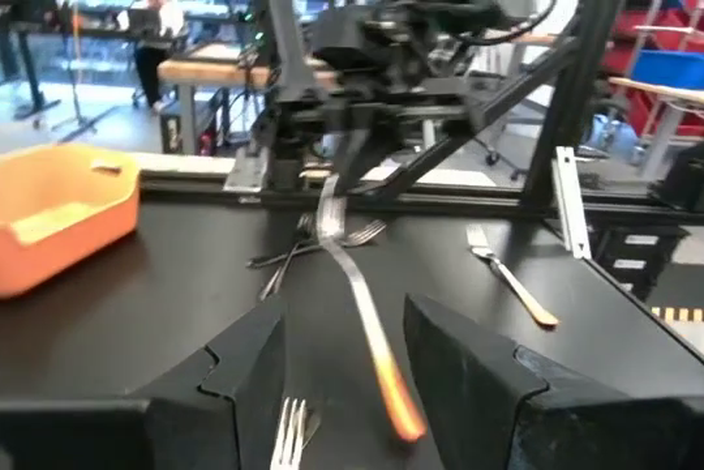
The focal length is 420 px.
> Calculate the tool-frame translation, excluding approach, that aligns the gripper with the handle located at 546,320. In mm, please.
right: 212 mm, down: 149 mm
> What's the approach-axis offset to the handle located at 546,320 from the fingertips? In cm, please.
24.5 cm
